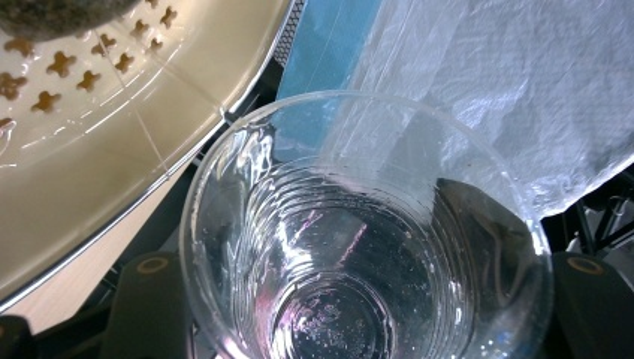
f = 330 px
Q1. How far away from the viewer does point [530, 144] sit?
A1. Looks like 14.0 centimeters.

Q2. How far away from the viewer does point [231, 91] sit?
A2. Looks like 12.6 centimeters.

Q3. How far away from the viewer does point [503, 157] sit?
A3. Looks like 14.0 centimeters.

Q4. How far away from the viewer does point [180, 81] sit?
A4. Looks like 11.6 centimeters.

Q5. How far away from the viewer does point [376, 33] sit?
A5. Looks like 12.0 centimeters.

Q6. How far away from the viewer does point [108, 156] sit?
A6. Looks like 9.7 centimeters.

